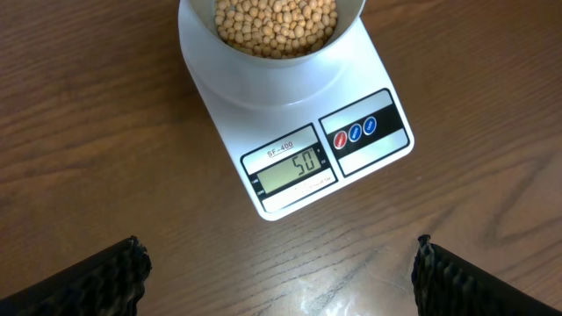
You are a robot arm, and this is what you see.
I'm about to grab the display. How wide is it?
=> 0.018 m
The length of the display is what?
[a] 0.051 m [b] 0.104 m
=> a
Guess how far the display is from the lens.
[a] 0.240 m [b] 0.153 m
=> a
